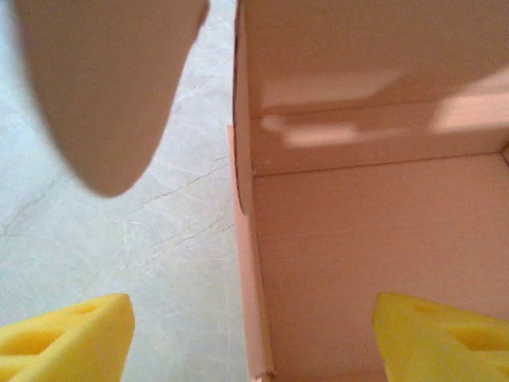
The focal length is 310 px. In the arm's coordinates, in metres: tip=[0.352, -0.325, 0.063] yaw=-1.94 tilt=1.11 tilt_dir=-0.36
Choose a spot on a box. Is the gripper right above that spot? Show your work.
Box: pixel (370, 135)
Spot straight below the gripper: (254, 341)
Gap right in the image: about 0.055 m
Gap up in the image: about 0.081 m
Image right, in the arm's axes = (cos(yaw), sin(yaw)) = (cos(-1.94), sin(-1.94)) = (-0.361, -0.933)
Image up, in the arm's axes = (-sin(yaw), cos(yaw)) = (0.933, -0.361)
Move = gap right * image right + gap up * image up = 0.055 * (-0.361, -0.933) + 0.081 * (0.933, -0.361) = (0.056, -0.081) m
New position = tip + move = (0.352, -0.325) + (0.056, -0.081) = (0.408, -0.406) m
Length of the move = sqrt(0.056^2 + (-0.081)^2) = 0.098 m
Lined up (within 0.02 m)? 0.098 >= 0.02, so no
